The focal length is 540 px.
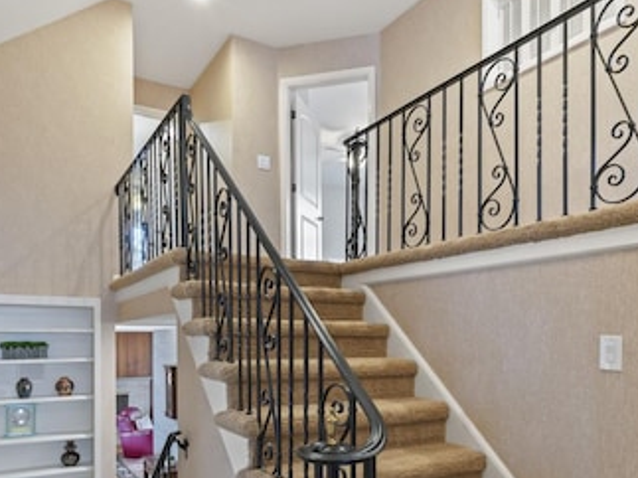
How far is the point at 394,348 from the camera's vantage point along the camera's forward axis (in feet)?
10.0

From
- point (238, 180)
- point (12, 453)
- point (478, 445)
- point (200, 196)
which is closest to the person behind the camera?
point (478, 445)

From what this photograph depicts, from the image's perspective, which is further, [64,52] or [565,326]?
[64,52]

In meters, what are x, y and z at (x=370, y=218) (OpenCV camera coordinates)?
(0.50, -0.18, 5.28)

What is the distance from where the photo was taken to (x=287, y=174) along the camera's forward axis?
5.38 m

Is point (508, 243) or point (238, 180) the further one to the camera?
point (238, 180)

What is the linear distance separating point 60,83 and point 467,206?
343 cm

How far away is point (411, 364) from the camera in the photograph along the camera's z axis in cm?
285

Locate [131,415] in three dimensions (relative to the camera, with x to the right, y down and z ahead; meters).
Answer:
(-3.11, 2.95, 8.69)

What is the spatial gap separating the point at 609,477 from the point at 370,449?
1092mm

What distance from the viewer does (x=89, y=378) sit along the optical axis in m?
4.42

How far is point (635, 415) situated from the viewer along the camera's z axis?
1.85m

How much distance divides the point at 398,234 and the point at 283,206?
1.20 metres

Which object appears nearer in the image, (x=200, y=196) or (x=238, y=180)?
(x=200, y=196)

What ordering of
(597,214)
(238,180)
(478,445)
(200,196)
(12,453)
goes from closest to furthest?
(597,214)
(478,445)
(200,196)
(12,453)
(238,180)

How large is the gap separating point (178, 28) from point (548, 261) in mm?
4338

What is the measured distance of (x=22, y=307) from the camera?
4262 millimetres

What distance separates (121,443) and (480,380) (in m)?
7.50

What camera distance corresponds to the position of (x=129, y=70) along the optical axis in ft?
16.2

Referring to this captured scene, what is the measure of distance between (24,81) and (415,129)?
3.11 metres

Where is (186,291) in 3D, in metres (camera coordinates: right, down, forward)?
(-0.67, 0.28, 2.75)

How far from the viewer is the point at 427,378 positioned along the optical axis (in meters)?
2.78

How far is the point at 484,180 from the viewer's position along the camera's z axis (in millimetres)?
4017
